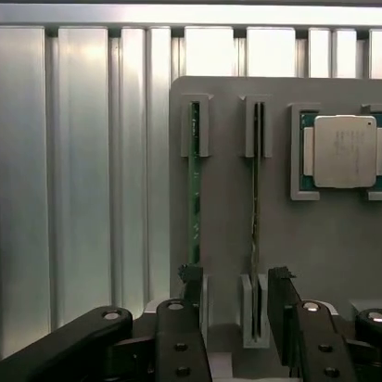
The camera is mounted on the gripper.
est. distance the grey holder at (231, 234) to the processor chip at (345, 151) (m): 0.09
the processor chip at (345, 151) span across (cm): 4
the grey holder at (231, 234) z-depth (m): 0.23
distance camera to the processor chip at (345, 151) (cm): 22
